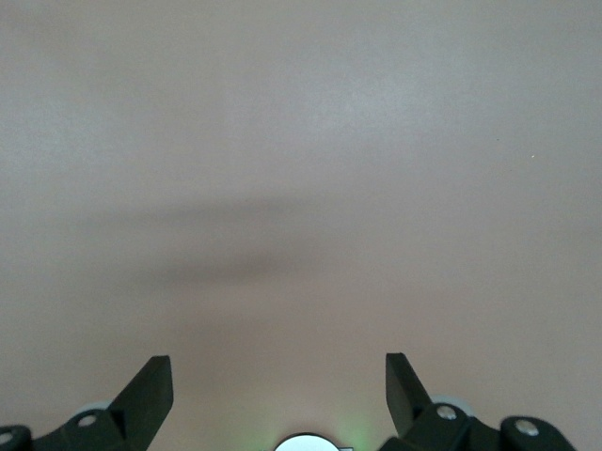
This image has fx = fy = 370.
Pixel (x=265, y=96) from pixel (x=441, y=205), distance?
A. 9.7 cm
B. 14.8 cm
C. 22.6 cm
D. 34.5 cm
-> D
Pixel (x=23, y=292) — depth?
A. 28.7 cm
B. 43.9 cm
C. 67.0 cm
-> C
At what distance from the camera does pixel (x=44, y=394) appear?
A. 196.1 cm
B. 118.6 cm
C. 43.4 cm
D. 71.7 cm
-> D
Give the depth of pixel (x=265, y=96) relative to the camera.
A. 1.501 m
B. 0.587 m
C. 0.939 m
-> B
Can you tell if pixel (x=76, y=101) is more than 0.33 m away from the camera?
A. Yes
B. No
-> A
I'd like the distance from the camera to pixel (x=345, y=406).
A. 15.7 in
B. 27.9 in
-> B
